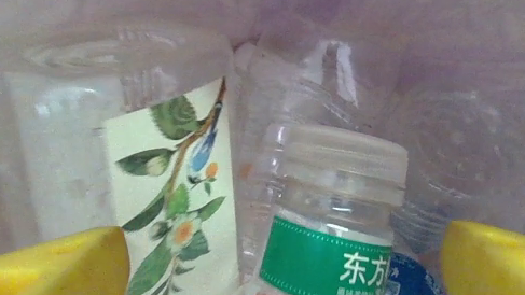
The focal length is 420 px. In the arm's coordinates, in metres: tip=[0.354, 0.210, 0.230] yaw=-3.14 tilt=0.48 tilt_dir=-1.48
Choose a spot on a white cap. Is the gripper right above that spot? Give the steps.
White cap: pixel (361, 166)
Going straight down, the gripper lands at: (289, 211)
Error right in the image ≈ 0.022 m
Error up in the image ≈ 0.012 m
Image right, in the arm's axes = (cos(yaw), sin(yaw)) = (cos(-3.14), sin(-3.14)) = (-1.000, -0.002)
Image up, in the arm's axes = (-sin(yaw), cos(yaw)) = (0.002, -1.000)
Move = error right * image right + error up * image up = 0.022 * (-1.000, -0.002) + 0.012 * (0.002, -1.000) = (-0.022, -0.012) m
New position = tip + move = (0.354, 0.210) + (-0.022, -0.012) = (0.332, 0.198) m
Distance to move = sqrt((-0.022)^2 + (-0.012)^2) = 0.025 m
Lined up (within 0.02 m)? 0.025 >= 0.02, so no
